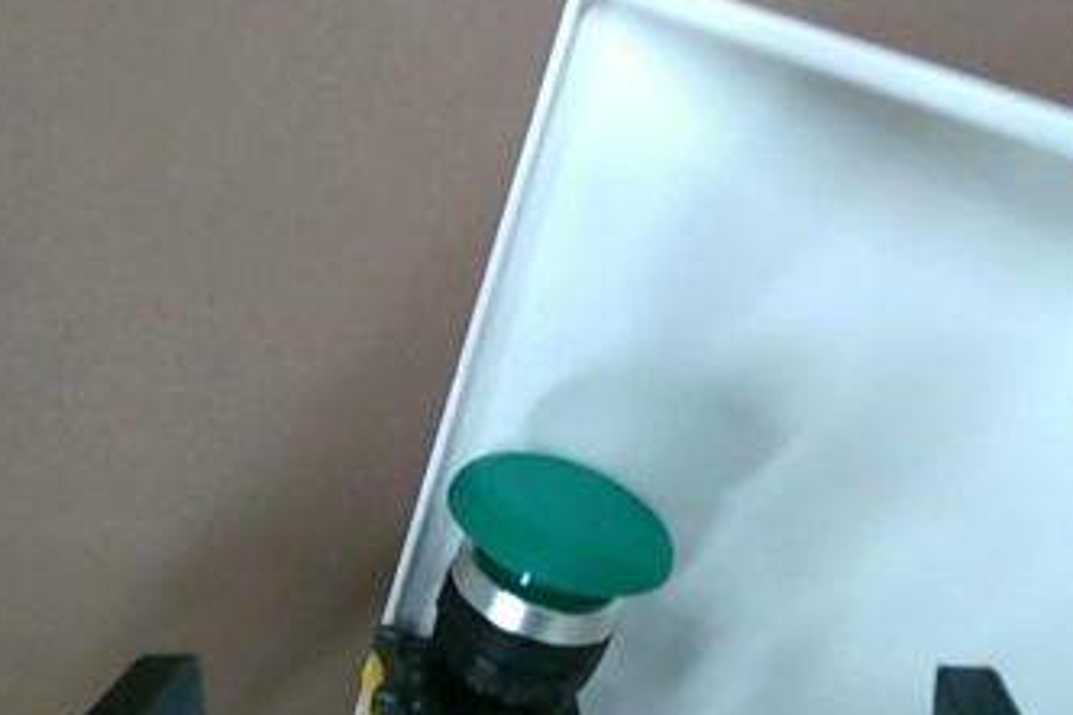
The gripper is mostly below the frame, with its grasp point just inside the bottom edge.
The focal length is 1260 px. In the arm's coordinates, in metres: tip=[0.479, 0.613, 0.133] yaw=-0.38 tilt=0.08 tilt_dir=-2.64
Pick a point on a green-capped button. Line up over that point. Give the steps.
Green-capped button: at (557, 525)
Going straight down, the gripper lands at: (601, 577)
Offset right in the picture ≈ -0.008 m
Offset up in the picture ≈ 0.006 m
Picture right, in the arm's axes = (cos(yaw), sin(yaw)) = (cos(-0.38), sin(-0.38)) = (0.929, -0.371)
Picture up, in the arm's axes = (-sin(yaw), cos(yaw)) = (0.371, 0.929)
Move = offset right × picture right + offset up × picture up = -0.008 × (0.929, -0.371) + 0.006 × (0.371, 0.929) = (-0.005, 0.009) m
New position = tip + move = (0.479, 0.613) + (-0.005, 0.009) = (0.474, 0.622) m
Distance to move = √((-0.005)² + 0.009²) = 0.010 m
Lined up already (within 0.02 m)? 0.010 < 0.02, so yes
